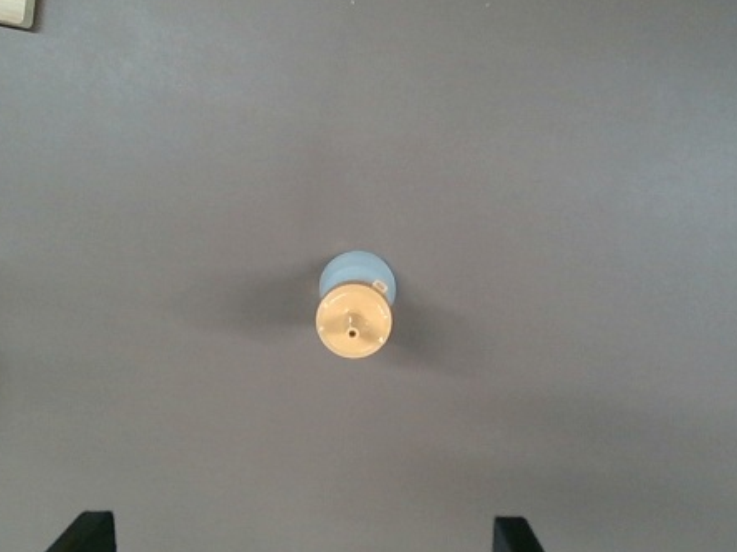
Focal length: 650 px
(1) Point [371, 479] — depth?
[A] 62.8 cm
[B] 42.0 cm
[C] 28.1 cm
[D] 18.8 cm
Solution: [A] 62.8 cm
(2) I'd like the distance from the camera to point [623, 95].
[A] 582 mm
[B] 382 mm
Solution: [A] 582 mm
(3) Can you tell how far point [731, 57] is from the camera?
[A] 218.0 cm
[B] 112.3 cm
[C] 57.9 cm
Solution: [C] 57.9 cm
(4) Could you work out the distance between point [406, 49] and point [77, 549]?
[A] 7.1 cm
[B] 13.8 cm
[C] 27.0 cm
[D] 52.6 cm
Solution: [D] 52.6 cm
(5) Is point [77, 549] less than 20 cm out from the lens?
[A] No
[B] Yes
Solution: [B] Yes
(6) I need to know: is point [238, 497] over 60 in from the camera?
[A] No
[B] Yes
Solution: [A] No
